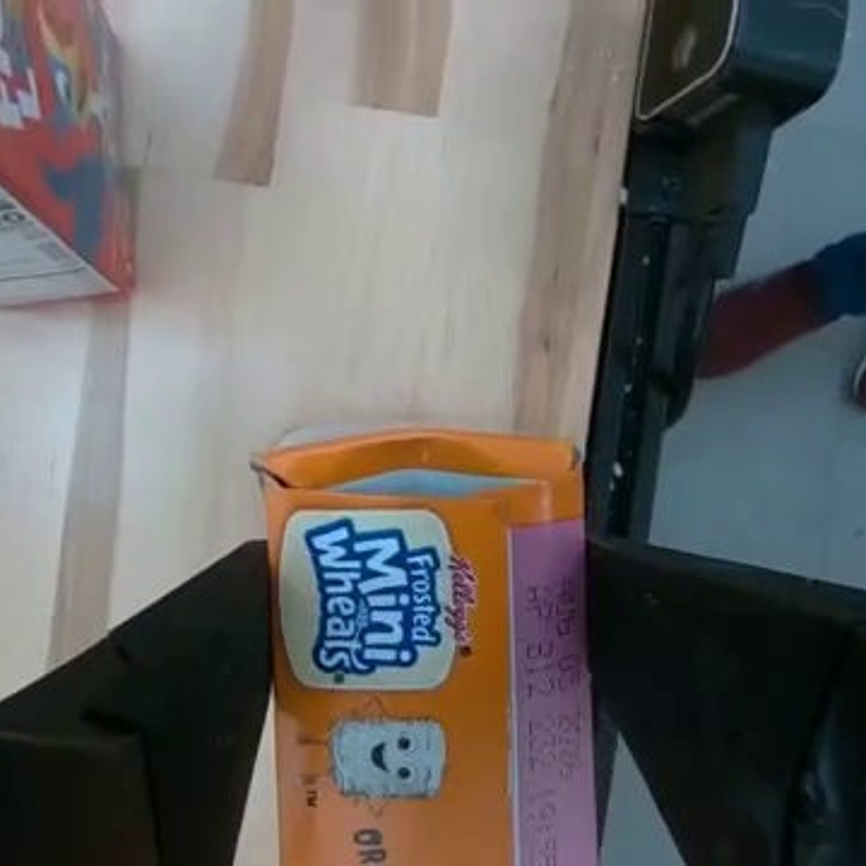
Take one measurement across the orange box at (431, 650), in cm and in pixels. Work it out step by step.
True span ~ 3.9 cm
Endpoints: (276, 657), (583, 644)
Span in pixels = sqrt((583 - 276)**2 + (657 - 644)**2) = 307 px
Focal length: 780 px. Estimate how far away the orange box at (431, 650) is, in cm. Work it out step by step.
Distance from the camera = focal length * true span / span in pixels = 780 * 3.9 / 307 = 9.9 cm
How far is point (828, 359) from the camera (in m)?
1.068
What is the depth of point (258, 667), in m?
0.093
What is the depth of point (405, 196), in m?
0.224
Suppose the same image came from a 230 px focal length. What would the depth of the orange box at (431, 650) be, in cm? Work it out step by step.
Distance from the camera = focal length * true span / span in pixels = 230 * 3.9 / 307 = 2.9 cm
